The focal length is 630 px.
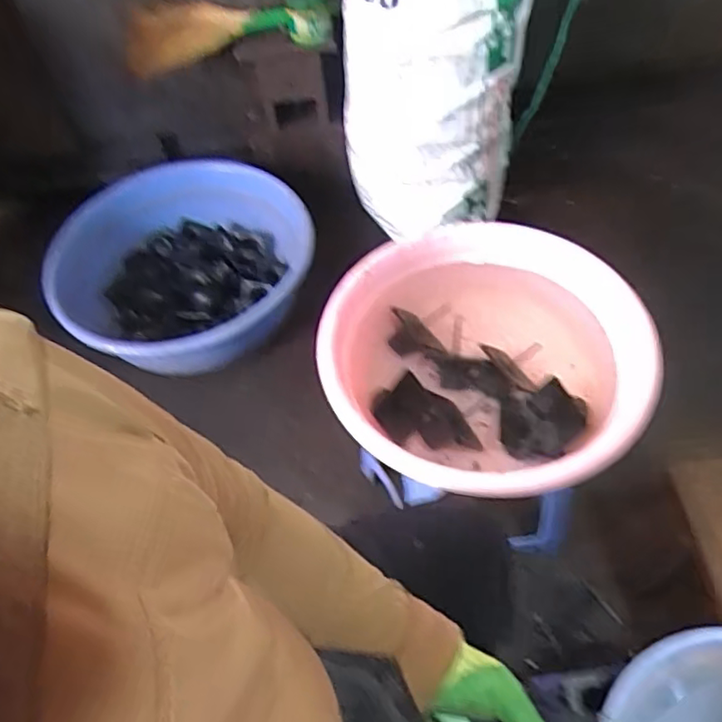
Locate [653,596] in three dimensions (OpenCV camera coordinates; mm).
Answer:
(507, 409, 1087)

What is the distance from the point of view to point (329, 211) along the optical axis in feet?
5.762

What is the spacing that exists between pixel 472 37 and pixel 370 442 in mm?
901

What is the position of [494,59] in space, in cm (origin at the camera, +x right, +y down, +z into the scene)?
(27.7, -62.6, 130.1)

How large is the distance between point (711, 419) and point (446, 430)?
87.7cm

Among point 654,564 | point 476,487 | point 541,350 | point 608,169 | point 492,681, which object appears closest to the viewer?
point 492,681

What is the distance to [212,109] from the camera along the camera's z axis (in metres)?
1.783

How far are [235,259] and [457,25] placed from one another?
31.80 inches

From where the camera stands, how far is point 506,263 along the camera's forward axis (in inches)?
38.28

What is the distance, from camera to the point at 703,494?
78.9 centimetres

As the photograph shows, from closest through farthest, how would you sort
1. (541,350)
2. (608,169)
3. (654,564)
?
1. (541,350)
2. (654,564)
3. (608,169)

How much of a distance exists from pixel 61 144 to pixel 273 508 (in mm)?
1910

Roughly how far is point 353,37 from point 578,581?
1219 millimetres

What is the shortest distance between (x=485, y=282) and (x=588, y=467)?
37.8 centimetres

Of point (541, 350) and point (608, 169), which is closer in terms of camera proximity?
point (541, 350)

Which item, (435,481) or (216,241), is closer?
(435,481)

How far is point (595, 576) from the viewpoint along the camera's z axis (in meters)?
1.146

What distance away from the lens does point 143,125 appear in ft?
6.106

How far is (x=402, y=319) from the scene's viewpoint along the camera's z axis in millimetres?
942

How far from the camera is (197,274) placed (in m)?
1.699

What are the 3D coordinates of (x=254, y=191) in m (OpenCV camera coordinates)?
(-0.291, -0.461, 1.706)

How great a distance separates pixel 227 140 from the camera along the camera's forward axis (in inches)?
71.94
